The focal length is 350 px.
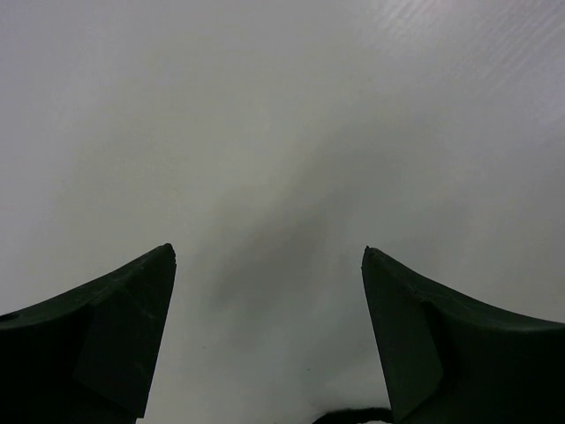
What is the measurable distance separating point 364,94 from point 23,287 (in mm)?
307

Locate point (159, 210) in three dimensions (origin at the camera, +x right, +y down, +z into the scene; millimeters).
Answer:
(-80, -1, 218)

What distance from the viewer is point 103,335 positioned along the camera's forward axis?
0.293 ft

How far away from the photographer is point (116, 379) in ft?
0.315

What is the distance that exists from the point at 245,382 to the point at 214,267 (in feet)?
0.315

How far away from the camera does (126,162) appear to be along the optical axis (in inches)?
8.42

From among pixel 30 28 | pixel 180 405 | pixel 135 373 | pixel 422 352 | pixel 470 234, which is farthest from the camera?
pixel 180 405

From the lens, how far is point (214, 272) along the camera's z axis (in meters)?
0.225

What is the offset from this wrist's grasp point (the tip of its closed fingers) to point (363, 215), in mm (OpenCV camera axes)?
(48, -17, 36)

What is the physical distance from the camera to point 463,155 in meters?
0.162

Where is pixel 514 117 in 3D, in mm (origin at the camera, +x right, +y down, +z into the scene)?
(101, -42, 152)

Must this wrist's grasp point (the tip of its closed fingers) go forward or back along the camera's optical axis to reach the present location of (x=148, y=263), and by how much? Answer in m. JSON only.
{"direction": "back", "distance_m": 0.028}

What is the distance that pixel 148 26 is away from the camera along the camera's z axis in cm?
18.3

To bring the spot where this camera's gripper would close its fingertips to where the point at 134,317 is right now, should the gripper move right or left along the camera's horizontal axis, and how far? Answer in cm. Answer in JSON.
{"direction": "left", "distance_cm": 4.1}

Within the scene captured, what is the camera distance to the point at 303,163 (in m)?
0.184

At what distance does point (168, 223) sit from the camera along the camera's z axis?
0.220 metres

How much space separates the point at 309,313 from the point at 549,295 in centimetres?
12.9

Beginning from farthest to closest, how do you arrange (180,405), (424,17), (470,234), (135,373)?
(180,405)
(470,234)
(424,17)
(135,373)

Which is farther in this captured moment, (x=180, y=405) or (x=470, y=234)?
(x=180, y=405)

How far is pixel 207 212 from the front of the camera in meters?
0.208

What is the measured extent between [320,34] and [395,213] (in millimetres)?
96

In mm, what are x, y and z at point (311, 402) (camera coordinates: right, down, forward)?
(18, 134, 243)

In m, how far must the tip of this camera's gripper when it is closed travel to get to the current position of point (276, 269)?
0.065

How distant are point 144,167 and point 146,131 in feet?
0.073

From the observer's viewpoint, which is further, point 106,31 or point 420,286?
point 106,31

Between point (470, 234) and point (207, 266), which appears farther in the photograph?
point (207, 266)

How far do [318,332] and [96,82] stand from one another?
0.203 metres
